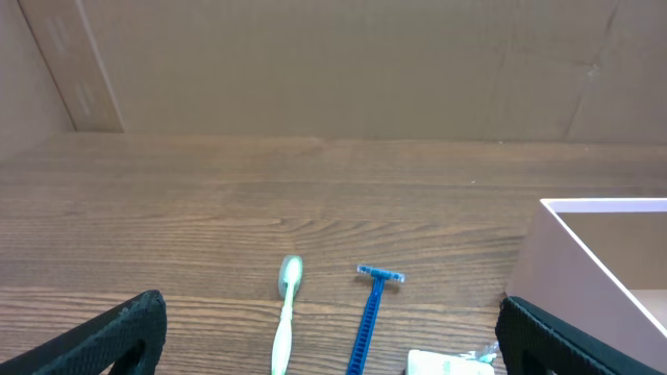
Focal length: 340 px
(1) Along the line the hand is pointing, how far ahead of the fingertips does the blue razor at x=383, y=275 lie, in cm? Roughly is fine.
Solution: Estimated 17 cm.
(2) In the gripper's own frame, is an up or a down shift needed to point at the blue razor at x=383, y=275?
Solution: In the tool frame, the vertical direction toward the blue razor at x=383, y=275 is down.
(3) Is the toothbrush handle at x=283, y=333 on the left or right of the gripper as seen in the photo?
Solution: Pretty sure it's left.
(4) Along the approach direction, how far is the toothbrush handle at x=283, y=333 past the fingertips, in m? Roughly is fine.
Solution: Around 0.11 m to go.
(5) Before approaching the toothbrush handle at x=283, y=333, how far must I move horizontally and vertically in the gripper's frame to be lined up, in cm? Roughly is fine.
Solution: Move the gripper 4 cm to the left and 14 cm down.
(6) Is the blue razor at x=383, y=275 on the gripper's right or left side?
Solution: Going by the photo, right.
